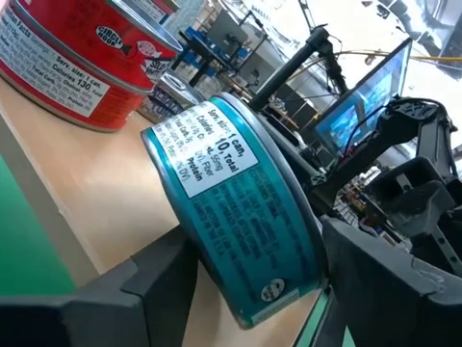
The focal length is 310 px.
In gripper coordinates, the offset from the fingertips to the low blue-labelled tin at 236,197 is 1 cm left, 2 cm up and 1 cm back.
